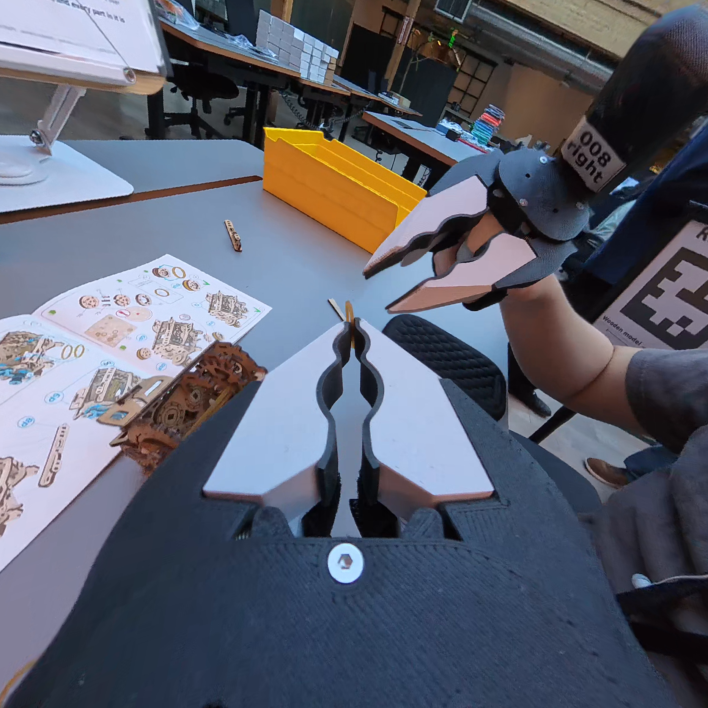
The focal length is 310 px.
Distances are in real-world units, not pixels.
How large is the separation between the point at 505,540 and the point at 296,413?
5.5cm

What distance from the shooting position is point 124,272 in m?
0.322

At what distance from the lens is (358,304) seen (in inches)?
17.80

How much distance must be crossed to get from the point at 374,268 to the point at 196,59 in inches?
102.51

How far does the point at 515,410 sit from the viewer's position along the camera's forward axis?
1.661 m

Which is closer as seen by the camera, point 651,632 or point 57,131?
point 651,632

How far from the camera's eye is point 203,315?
0.321 m

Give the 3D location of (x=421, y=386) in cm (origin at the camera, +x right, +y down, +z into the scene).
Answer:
(2.1, 1.0, 9.3)

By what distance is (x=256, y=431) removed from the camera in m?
0.079

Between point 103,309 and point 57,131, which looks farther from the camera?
point 57,131

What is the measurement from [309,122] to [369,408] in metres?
4.455

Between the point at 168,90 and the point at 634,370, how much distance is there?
4130mm

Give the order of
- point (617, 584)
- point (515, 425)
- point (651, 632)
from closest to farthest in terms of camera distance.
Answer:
1. point (651, 632)
2. point (617, 584)
3. point (515, 425)

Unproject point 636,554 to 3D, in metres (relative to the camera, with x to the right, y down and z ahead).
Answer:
(0.238, 0.169, 0.258)

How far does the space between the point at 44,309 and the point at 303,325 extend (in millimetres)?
230

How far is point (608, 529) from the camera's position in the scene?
0.956 ft

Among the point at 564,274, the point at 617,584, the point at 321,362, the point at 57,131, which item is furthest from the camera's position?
the point at 564,274

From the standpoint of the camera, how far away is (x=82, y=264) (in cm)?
31.1

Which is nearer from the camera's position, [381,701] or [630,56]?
[381,701]

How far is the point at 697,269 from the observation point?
1.829 feet

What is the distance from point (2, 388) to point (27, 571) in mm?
123

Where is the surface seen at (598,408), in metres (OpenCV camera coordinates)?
(0.297, 0.065, 0.370)

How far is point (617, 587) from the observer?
0.827 ft
